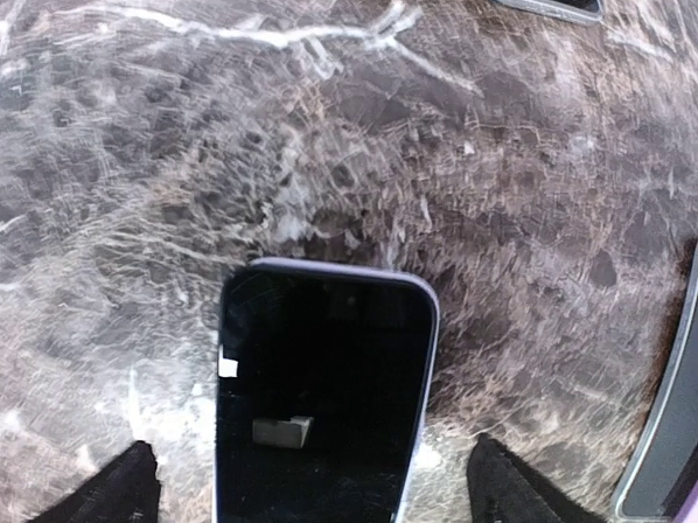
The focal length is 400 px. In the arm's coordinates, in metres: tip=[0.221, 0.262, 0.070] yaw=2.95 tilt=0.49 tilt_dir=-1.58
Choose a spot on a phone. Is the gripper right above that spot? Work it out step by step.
Phone: pixel (328, 344)
Going straight down, the gripper lands at: (326, 418)
Error right in the image ≈ 0.001 m
Error up in the image ≈ 0.027 m
Image right, in the arm's axes = (cos(yaw), sin(yaw)) = (cos(2.95), sin(2.95)) = (-0.982, 0.190)
Image up, in the arm's axes = (-sin(yaw), cos(yaw)) = (-0.190, -0.982)
Move = error right × image right + error up × image up = 0.001 × (-0.982, 0.190) + 0.027 × (-0.190, -0.982) = (-0.006, -0.026) m
New position = tip + move = (0.221, 0.262) + (-0.006, -0.026) = (0.215, 0.236) m
Length of the move = √((-0.006)² + (-0.026)²) = 0.027 m
Lined up (within 0.02 m)? 0.027 ≥ 0.02, so no
